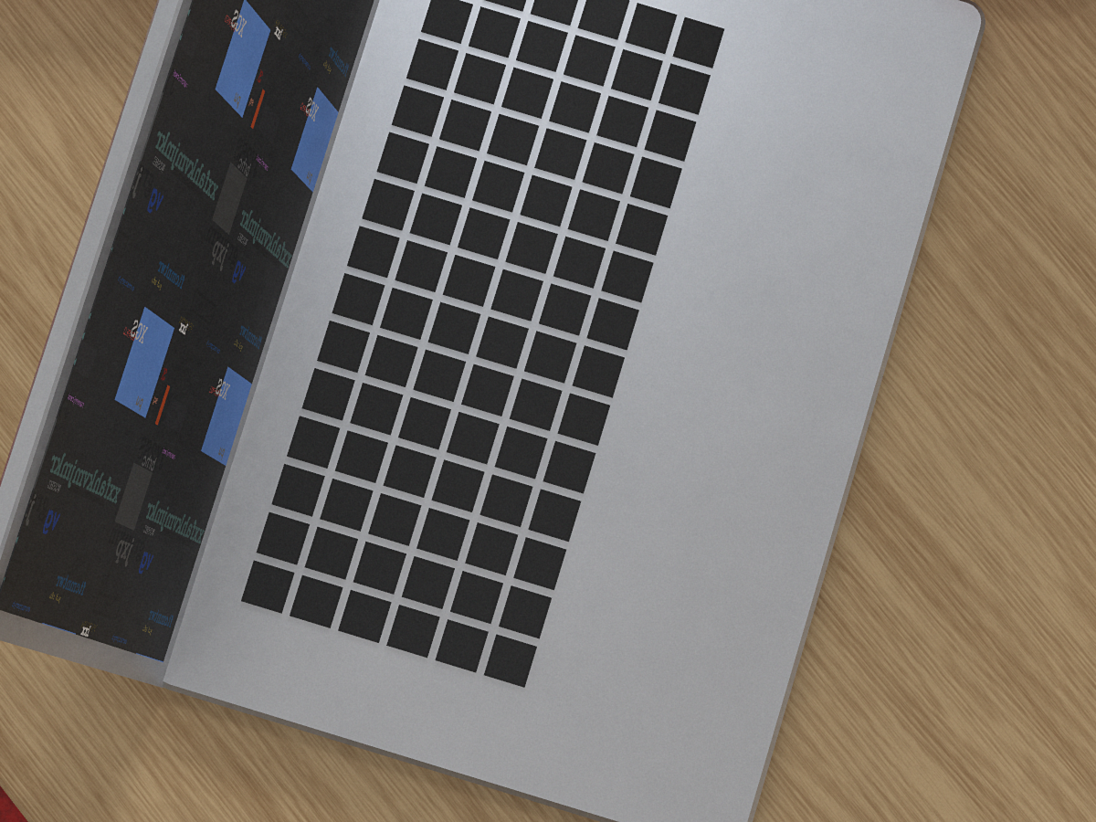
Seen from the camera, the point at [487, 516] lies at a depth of 45.2 inches.
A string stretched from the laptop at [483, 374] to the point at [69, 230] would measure 6.7 inches.
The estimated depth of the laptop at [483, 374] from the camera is 45.5 inches.
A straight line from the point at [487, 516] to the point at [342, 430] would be 2.5 inches long.
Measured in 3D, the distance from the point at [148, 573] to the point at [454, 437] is 5.3 inches.
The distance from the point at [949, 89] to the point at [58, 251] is 13.7 inches.
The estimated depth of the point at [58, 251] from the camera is 46.2 inches.
